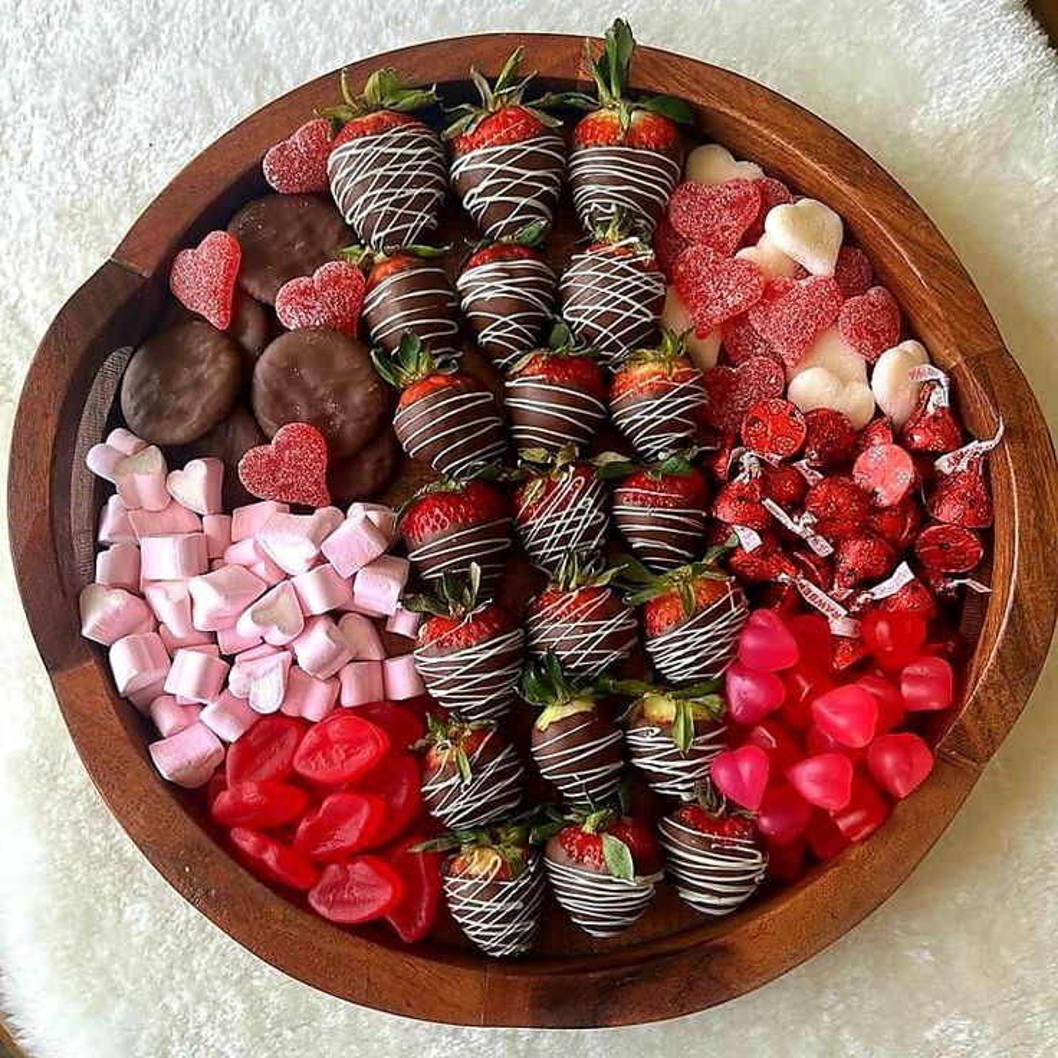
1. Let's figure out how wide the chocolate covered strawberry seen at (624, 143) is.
About 0.037 m
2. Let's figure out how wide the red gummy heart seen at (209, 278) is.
About 0.030 m
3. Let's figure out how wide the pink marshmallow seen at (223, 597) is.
About 0.019 m
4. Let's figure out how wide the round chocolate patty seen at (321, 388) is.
About 0.049 m
